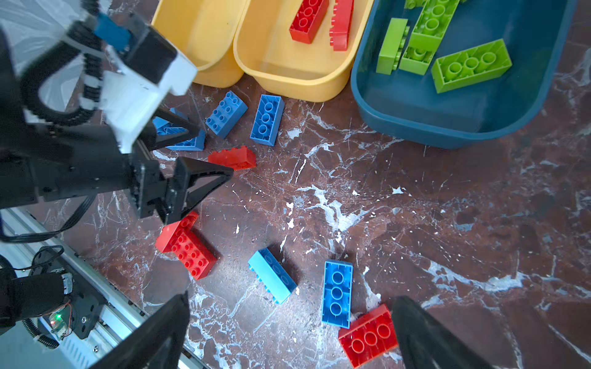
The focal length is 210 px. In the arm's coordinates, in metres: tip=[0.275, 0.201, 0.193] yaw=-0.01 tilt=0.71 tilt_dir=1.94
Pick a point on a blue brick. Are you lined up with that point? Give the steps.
Blue brick: at (337, 269)
Going straight down, the gripper lands at: (328, 253)
Offset right in the image ≈ 0.011 m
Offset up in the image ≈ -0.016 m
Image right, in the arm's axes = (cos(yaw), sin(yaw)) = (cos(-0.01), sin(-0.01)) = (1.000, -0.010)
Image up, in the arm's axes = (-sin(yaw), cos(yaw)) = (0.010, 1.000)
Move = offset right × image right + offset up × image up = 0.011 × (1.000, -0.010) + (-0.016) × (0.010, 1.000) = (0.011, -0.016) m
Goal = tip + move = (0.275, 0.201) + (0.011, -0.016) = (0.286, 0.185) m
Distance to move = √(0.011² + (-0.016)²) = 0.019 m
Lined up (within 0.02 m)? 0.019 < 0.02, so yes
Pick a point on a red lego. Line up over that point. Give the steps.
Red lego: at (368, 340)
Going straight down, the gripper lands at: (328, 253)
Offset right in the image ≈ 0.042 m
Offset up in the image ≈ -0.082 m
Image right, in the arm's axes = (cos(yaw), sin(yaw)) = (cos(-0.01), sin(-0.01)) = (1.000, -0.010)
Image up, in the arm's axes = (-sin(yaw), cos(yaw)) = (0.010, 1.000)
Move = offset right × image right + offset up × image up = 0.042 × (1.000, -0.010) + (-0.082) × (0.010, 1.000) = (0.041, -0.082) m
Goal = tip + move = (0.275, 0.201) + (0.041, -0.082) = (0.316, 0.119) m
Distance to move = √(0.041² + (-0.082)²) = 0.092 m
Lined up to begin with (within 0.02 m)? 0.092 ≥ 0.02, so no
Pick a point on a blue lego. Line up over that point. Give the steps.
Blue lego: at (280, 285)
Going straight down, the gripper lands at: (328, 253)
Offset right in the image ≈ -0.055 m
Offset up in the image ≈ -0.032 m
Image right, in the arm's axes = (cos(yaw), sin(yaw)) = (cos(-0.01), sin(-0.01)) = (1.000, -0.010)
Image up, in the arm's axes = (-sin(yaw), cos(yaw)) = (0.010, 1.000)
Move = offset right × image right + offset up × image up = -0.055 × (1.000, -0.010) + (-0.032) × (0.010, 1.000) = (-0.055, -0.031) m
Goal = tip + move = (0.275, 0.201) + (-0.055, -0.031) = (0.220, 0.170) m
Distance to move = √((-0.055)² + (-0.031)²) = 0.063 m
Lined up to begin with (within 0.02 m)? 0.063 ≥ 0.02, so no
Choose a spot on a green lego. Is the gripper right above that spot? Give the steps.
Green lego: at (479, 64)
Going straight down, the gripper lands at: (328, 253)
Offset right in the image ≈ 0.177 m
Offset up in the image ≈ 0.200 m
Image right, in the arm's axes = (cos(yaw), sin(yaw)) = (cos(-0.01), sin(-0.01)) = (1.000, -0.010)
Image up, in the arm's axes = (-sin(yaw), cos(yaw)) = (0.010, 1.000)
Move = offset right × image right + offset up × image up = 0.177 × (1.000, -0.010) + 0.200 × (0.010, 1.000) = (0.179, 0.198) m
Goal = tip + move = (0.275, 0.201) + (0.179, 0.198) = (0.454, 0.399) m
Distance to move = √(0.179² + 0.198²) = 0.267 m
Lined up (within 0.02 m)? 0.267 ≥ 0.02, so no
